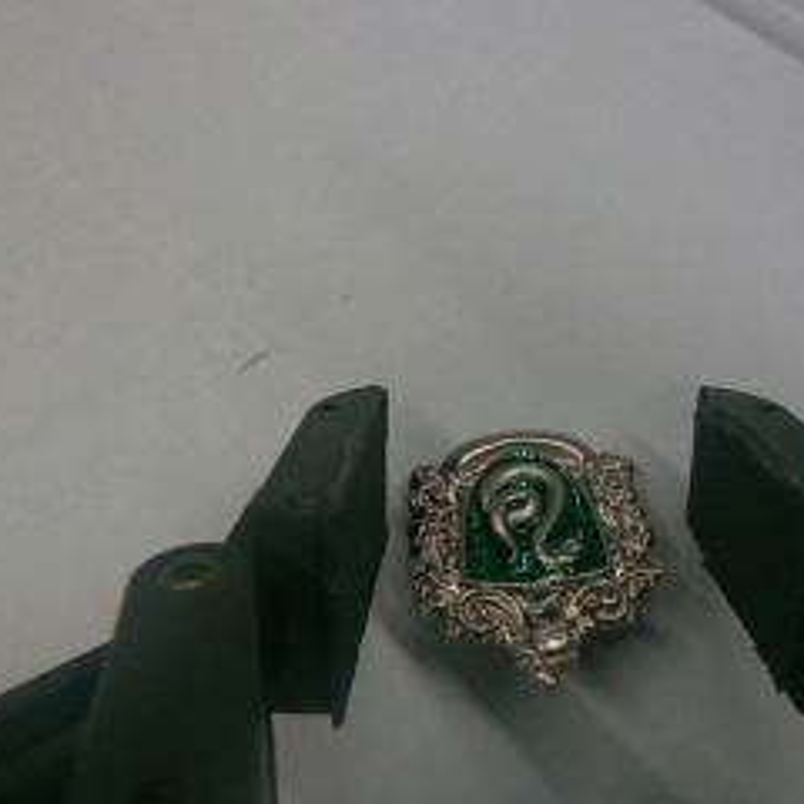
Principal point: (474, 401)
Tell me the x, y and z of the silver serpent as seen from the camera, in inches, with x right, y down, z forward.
(0.2, 0.6, 4.1)

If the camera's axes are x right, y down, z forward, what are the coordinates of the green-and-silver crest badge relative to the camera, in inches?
(0.3, 0.9, 3.9)

